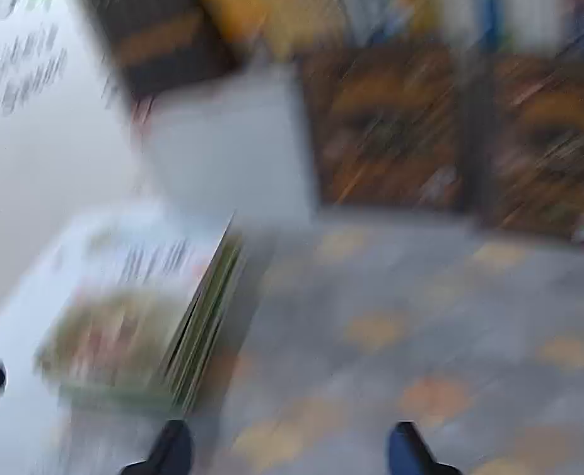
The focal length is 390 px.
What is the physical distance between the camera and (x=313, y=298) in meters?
0.41

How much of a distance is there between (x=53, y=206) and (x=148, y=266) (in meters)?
1.48

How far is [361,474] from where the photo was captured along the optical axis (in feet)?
0.82

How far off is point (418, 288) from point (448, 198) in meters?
0.14

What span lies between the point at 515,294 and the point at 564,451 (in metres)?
0.18

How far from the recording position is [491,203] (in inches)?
16.77

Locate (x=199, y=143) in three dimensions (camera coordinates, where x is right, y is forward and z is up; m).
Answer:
(-0.139, 0.579, 0.148)

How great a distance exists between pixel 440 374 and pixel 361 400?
0.07 metres

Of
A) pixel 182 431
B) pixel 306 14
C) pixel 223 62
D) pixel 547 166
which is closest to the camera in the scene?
pixel 182 431

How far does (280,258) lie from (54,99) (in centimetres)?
165.8

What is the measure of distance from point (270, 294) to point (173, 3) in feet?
1.38

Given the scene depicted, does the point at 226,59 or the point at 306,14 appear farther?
the point at 226,59

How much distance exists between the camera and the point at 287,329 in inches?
15.08

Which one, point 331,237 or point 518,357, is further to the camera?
point 331,237

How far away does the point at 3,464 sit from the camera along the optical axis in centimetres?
30.7

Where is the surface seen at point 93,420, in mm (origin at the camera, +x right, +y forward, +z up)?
(-210, 336, -181)

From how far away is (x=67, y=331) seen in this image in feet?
1.16

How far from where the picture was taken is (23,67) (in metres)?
1.33

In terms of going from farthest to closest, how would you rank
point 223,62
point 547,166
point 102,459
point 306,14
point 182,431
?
point 223,62 > point 306,14 > point 547,166 > point 102,459 > point 182,431

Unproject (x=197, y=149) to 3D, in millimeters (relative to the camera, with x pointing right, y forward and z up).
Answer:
(-143, 586, 141)

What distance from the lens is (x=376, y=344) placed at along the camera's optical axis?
1.132 ft

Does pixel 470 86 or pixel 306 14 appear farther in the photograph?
pixel 306 14

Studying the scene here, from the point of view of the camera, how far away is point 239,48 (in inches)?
20.60
